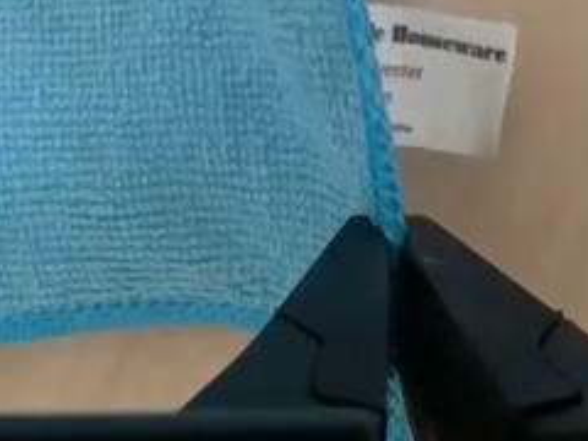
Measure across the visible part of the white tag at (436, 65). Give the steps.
Physical size ~ 2.2 cm
Opposite edges: (425, 149), (444, 15)
Size in pixels = sqrt((444 - 425)**2 + (149 - 15)**2) = 135 px
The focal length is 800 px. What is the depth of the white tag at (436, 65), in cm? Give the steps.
Distance = focal length * physical size / size in pixels = 800 * 2.2 / 135 = 13.0 cm
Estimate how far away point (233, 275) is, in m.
0.128
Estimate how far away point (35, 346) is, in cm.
13.8
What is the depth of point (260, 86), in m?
0.125
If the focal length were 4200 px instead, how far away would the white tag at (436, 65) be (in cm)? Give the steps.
Distance = focal length * physical size / size in pixels = 4200 * 2.2 / 135 = 68.4 cm
